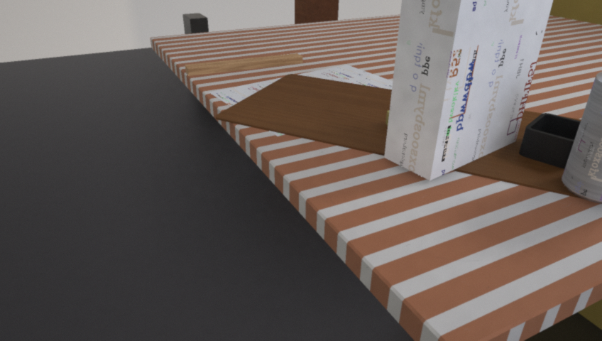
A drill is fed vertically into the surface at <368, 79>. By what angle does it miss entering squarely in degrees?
0
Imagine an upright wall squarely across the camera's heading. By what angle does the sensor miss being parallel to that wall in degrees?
29
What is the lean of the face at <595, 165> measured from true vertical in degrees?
0
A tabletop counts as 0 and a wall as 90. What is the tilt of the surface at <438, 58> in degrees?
90
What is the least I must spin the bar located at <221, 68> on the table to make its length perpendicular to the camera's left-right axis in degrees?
66
